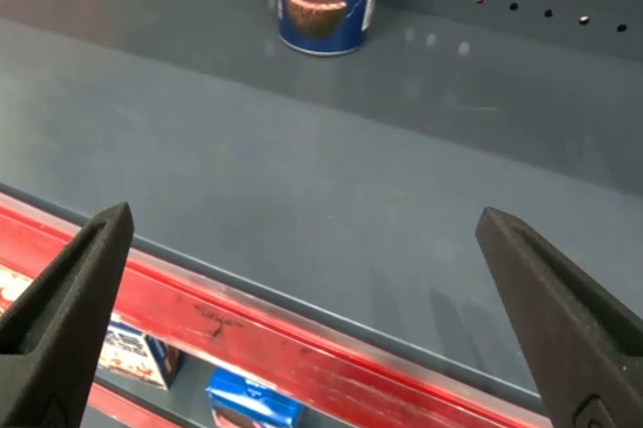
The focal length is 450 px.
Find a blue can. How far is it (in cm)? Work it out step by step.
Position in the image: (325, 13)
Edge pixels: (278, 20), (369, 20)
Apparent size = 369 - 278 = 91 px
Real size ≈ 6.1 cm
Depth = focal length · real size / apparent size = 450 · 6.1 / 91 = 30.2 cm
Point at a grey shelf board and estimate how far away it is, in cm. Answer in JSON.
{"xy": [310, 169], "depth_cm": 24.3}
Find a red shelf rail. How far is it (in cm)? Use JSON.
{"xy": [408, 405], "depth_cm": 18.5}
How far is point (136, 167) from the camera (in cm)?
24.5
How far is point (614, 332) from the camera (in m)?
0.083
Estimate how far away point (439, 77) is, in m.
0.287
